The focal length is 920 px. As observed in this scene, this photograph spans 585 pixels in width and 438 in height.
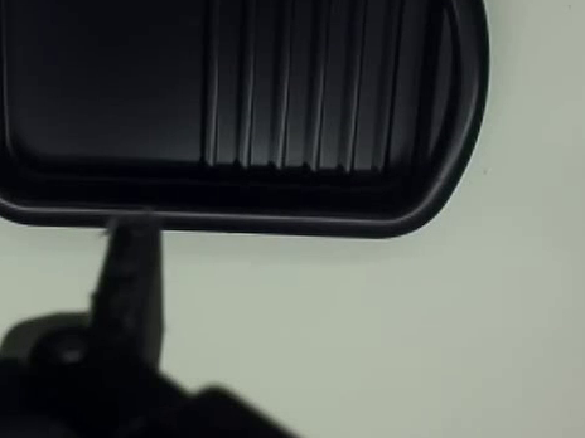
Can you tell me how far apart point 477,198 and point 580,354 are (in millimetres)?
107

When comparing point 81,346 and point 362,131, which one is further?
point 362,131

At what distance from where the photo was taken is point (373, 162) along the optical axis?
473 millimetres

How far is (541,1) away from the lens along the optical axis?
0.451m

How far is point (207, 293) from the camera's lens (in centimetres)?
49.6

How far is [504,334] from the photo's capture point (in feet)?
1.680

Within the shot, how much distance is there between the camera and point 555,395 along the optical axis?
52.6cm

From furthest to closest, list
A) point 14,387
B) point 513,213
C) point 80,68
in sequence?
point 513,213 → point 80,68 → point 14,387

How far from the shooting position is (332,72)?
0.455 metres

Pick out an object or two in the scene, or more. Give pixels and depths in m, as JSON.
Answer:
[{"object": "black grill pan", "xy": [213, 72], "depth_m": 0.453}]

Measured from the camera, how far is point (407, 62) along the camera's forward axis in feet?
1.495

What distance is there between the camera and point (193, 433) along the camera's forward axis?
0.095 meters

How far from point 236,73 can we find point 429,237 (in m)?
0.133

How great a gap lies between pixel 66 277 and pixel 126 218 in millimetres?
60

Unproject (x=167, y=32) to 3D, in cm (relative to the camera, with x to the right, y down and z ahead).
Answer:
(-6.2, -9.2, 44.4)

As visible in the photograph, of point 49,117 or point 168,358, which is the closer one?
point 49,117

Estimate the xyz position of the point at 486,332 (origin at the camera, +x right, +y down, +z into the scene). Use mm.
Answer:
(102, 60, 511)

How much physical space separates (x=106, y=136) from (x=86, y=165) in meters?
0.019
